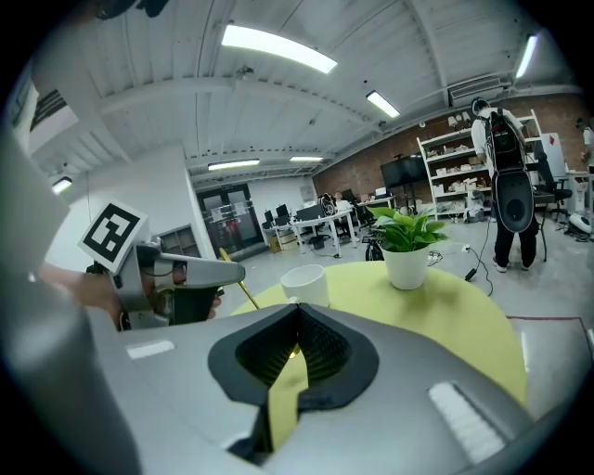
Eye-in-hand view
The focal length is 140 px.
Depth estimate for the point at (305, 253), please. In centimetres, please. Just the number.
327.6
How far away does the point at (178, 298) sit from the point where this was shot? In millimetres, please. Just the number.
125
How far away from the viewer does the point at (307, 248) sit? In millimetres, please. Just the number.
3650
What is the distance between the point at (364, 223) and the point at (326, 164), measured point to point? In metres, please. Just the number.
2.757
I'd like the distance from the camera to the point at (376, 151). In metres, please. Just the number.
3.577
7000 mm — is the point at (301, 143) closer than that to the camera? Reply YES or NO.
YES
